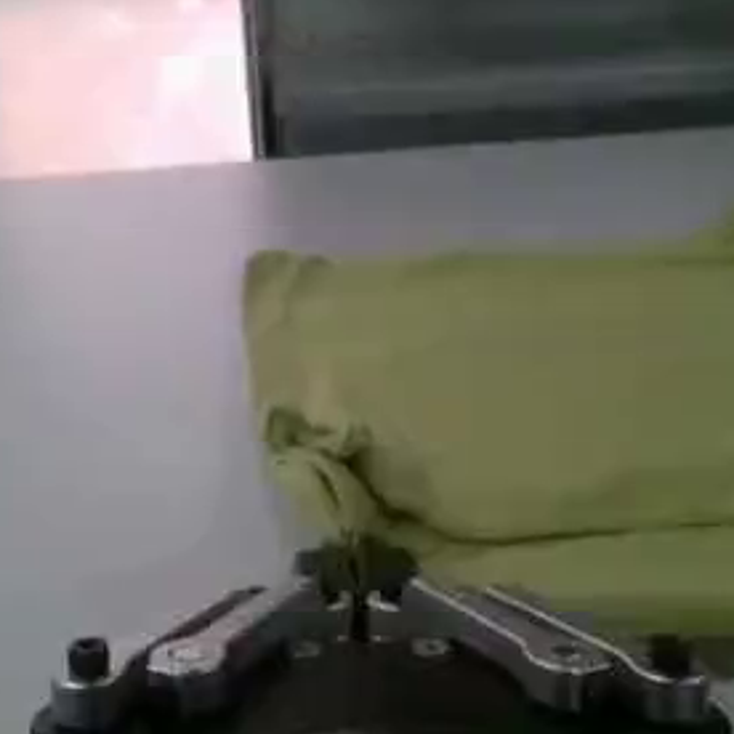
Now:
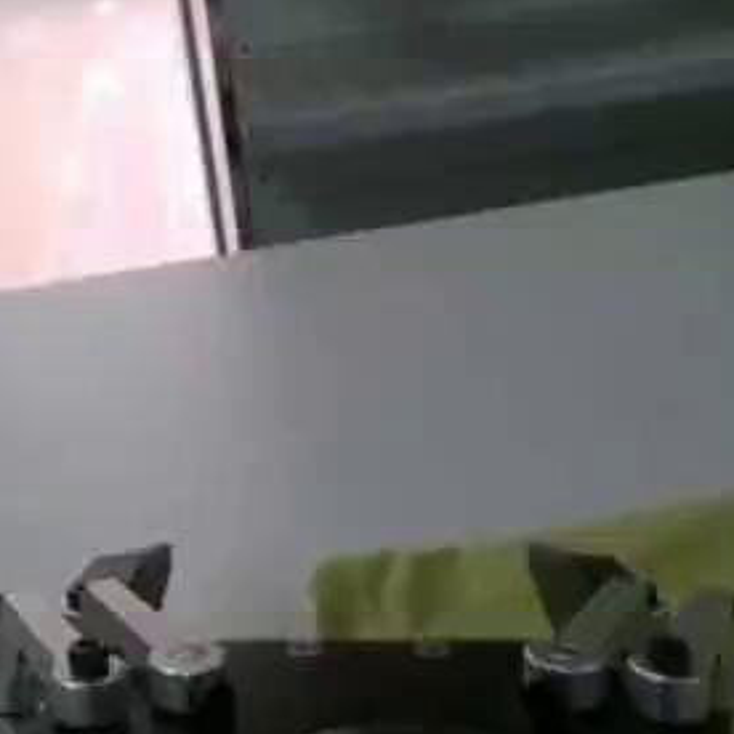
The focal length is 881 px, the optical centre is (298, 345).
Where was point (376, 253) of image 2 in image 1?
[337, 166]
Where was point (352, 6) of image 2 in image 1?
[391, 6]
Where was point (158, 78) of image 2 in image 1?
[220, 59]
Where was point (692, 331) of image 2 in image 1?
[521, 214]
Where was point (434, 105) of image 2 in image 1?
[441, 90]
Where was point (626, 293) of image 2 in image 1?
[492, 195]
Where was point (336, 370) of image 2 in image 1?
[286, 221]
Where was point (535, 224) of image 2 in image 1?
[454, 156]
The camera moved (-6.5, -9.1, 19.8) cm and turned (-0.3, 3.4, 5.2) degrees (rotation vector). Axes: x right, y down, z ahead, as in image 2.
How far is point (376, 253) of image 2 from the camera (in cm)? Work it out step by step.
Same point in image 1: (337, 166)
Lens distortion: small
Without the rotation = (337, 166) rotated by (0.3, -3.4, -5.2) degrees = (268, 161)
Disparity in x = 268 − 376 = -108 px
Pixels from centre = 268 − 298 = -30 px
Depth = (focal length × move right − pixels from centre × move ahead) ÷ disparity = (881 × (-6.5) − (-30) × 19.8) ÷ (-108) = (-5726.5 − (-594)) ÷ (-108) = -5132.5 ÷ (-108) = 47.5 cm
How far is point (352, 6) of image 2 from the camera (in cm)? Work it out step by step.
Same point in image 1: (391, 6)
Lens distortion: small
Without the rotation = (391, 6) rotated by (0.3, -3.4, -5.2) degrees = (307, -3)
Disparity in x = 307 − 352 = -45 px
Pixels from centre = 307 − 298 = 9 px
Depth = (focal length × move right − pixels from centre × move ahead) ÷ disparity = (881 × (-6.5) − 9 × 19.8) ÷ (-45) = (-5726.5 − 178.2) ÷ (-45) = -5904.7 ÷ (-45) = 131.2 cm
